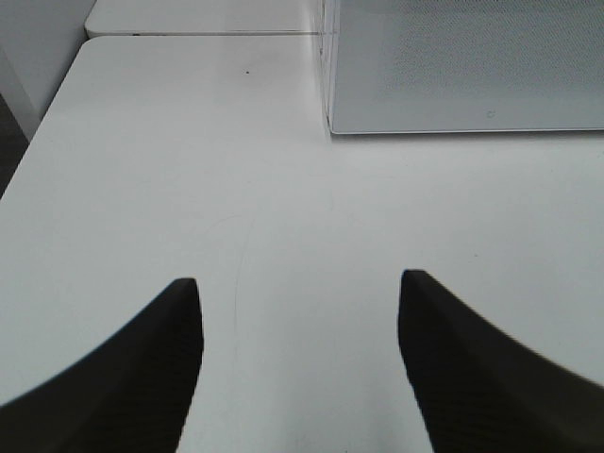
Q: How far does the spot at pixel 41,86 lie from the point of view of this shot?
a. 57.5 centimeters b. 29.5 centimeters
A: a.
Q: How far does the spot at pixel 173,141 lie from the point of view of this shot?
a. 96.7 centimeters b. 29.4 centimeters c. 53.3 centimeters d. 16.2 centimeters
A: c.
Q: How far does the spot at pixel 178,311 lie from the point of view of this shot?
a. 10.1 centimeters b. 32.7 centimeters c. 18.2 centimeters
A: a.
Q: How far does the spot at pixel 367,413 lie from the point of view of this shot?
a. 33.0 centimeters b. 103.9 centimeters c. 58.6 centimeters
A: a.
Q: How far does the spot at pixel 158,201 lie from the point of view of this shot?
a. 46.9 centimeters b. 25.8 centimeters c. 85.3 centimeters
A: a.
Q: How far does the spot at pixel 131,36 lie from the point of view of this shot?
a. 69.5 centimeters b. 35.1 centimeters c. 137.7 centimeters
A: a.
